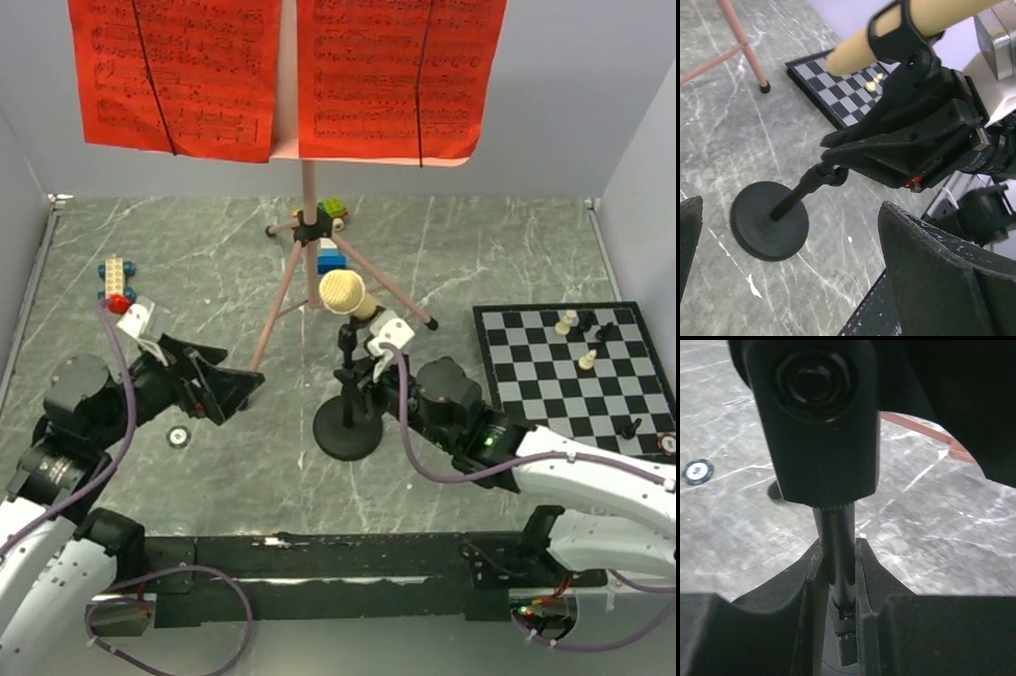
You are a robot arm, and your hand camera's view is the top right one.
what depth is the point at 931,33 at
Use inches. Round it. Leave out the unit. 9
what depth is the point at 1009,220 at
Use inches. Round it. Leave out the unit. 20
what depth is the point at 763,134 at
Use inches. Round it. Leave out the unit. 19
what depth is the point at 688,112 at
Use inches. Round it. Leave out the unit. 17
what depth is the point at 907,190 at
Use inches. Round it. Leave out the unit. 25
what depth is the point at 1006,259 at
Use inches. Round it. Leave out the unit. 3
